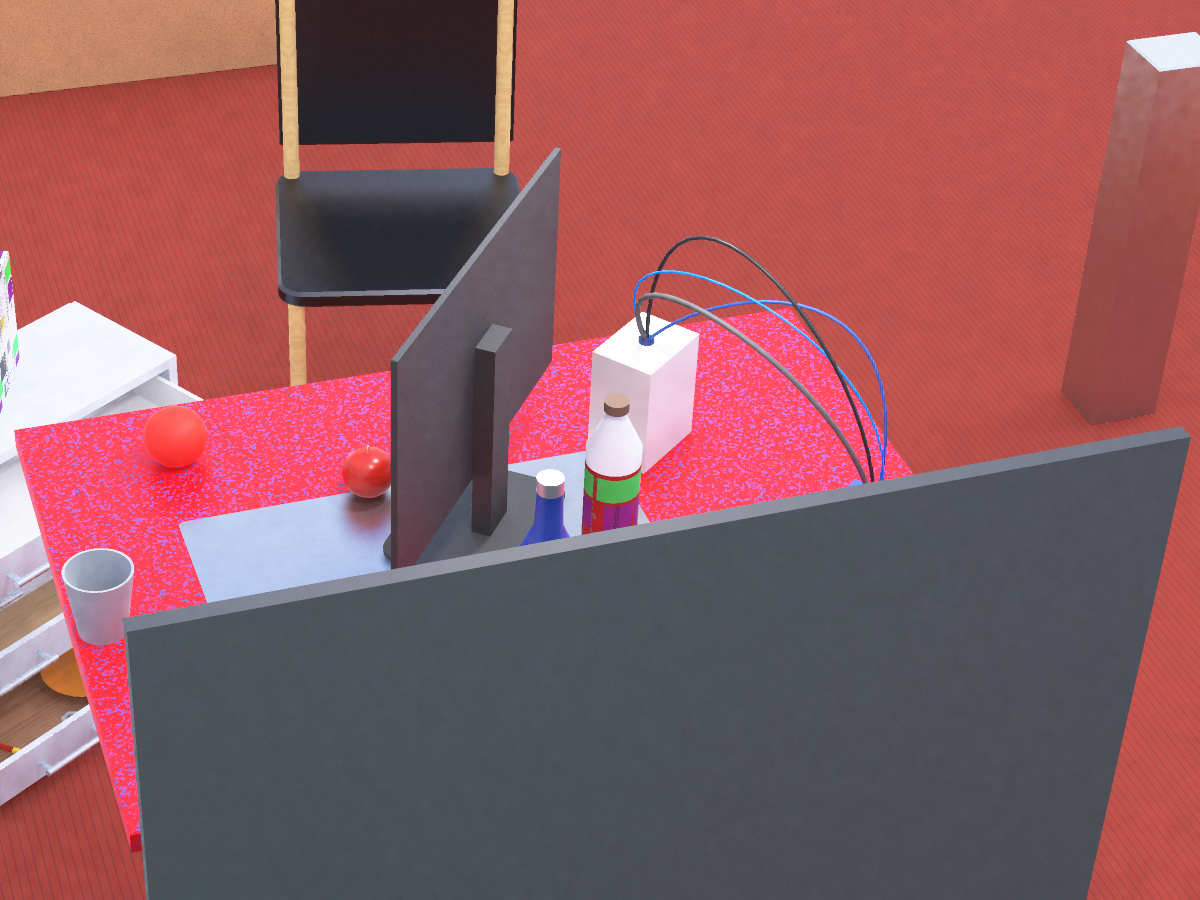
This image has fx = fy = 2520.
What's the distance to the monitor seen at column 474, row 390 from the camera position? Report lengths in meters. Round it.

3.0

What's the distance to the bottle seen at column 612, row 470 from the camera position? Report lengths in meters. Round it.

3.0

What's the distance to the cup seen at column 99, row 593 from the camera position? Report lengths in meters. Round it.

2.8

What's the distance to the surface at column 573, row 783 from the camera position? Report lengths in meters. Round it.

2.6

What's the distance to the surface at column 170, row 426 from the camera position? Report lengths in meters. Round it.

3.1

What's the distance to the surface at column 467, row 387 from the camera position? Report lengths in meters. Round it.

2.9

